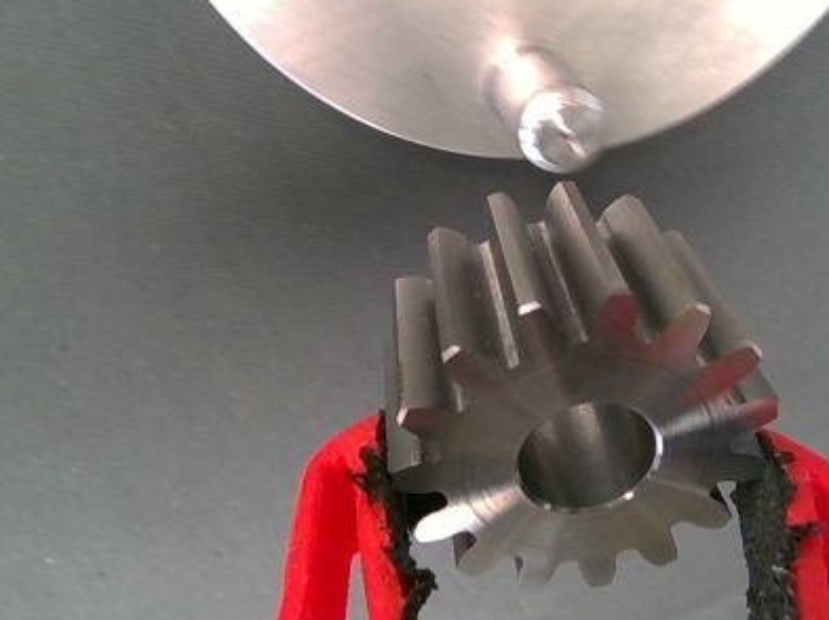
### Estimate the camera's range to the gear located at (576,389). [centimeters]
8.2cm

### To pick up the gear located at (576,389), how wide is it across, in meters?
0.041m

